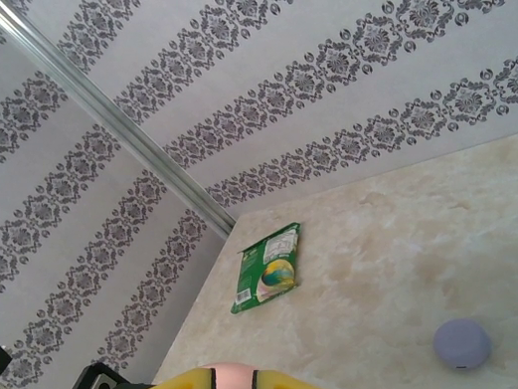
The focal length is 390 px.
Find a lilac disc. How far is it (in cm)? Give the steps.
Pixel: (460, 344)
Edge pixels: (443, 363), (480, 326)
Size in pixels = √((480 - 443)² + (363 - 326)²) = 52 px
True size ≈ 5.0 cm
Depth = focal length × true size / size in pixels = 390 × 5.0 / 52 = 37.5 cm
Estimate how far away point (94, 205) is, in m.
0.77
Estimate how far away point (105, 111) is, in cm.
79.7
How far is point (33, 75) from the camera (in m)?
0.73
